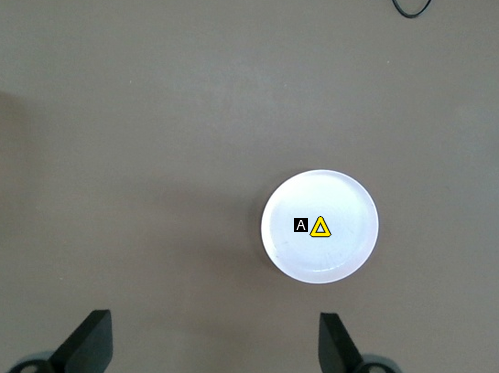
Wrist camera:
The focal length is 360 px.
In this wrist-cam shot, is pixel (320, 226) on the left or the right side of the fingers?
right
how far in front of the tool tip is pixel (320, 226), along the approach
roughly 40.4 cm
